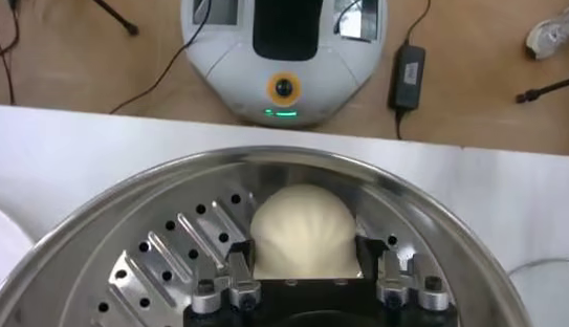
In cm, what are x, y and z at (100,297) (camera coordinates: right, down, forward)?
(-12.1, 8.8, 22.7)

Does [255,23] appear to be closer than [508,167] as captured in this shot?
No

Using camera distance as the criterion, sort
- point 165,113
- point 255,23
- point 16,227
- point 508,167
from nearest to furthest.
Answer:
point 16,227 → point 508,167 → point 255,23 → point 165,113

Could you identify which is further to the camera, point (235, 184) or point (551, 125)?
point (551, 125)

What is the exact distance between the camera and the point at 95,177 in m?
0.374

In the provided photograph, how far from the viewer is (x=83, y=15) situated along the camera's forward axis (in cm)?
111.5

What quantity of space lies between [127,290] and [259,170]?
0.118 m

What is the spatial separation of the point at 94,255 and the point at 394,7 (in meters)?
1.241

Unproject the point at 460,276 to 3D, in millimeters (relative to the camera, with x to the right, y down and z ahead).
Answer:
(111, 71, 212)

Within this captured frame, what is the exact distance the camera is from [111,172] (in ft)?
1.231

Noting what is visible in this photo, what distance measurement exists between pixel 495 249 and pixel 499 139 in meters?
0.943

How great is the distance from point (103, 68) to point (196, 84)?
29.8cm

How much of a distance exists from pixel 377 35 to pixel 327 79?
196 mm

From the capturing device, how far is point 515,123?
1.180 meters

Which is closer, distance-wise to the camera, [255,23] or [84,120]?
[84,120]

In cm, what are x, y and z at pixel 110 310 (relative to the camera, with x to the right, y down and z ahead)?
(-11.5, 9.7, 22.8)

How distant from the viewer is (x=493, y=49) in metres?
1.192

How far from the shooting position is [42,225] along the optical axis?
368mm

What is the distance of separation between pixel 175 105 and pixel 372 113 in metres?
0.649

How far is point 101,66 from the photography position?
1.112 meters

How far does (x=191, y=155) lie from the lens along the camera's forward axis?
16.5 cm

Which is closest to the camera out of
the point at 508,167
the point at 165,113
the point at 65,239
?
the point at 65,239

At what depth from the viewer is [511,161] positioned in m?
0.398
